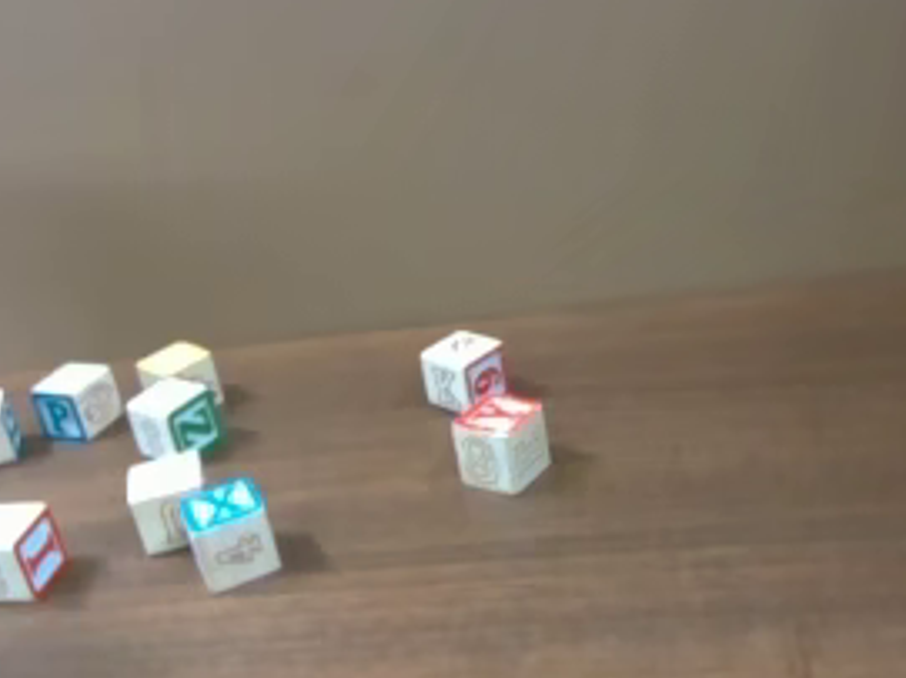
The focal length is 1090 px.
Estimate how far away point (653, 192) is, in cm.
60.6
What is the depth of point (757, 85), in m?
0.577
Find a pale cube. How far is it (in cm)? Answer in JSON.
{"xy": [158, 479], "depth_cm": 46.1}
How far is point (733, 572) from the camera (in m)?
0.400
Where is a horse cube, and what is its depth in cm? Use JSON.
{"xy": [503, 432], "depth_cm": 45.8}
